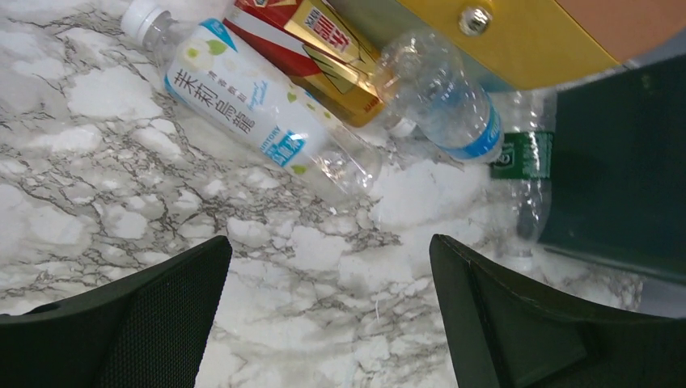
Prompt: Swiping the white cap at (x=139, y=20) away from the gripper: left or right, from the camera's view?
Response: left

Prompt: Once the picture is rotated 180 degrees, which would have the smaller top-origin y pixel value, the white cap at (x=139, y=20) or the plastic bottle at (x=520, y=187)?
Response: the plastic bottle

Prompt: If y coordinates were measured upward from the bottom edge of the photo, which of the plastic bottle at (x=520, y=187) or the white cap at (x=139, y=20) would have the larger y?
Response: the white cap

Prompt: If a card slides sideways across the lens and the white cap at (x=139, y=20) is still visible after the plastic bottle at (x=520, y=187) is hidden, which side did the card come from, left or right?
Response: right

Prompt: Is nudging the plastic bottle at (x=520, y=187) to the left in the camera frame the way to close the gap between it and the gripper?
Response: yes

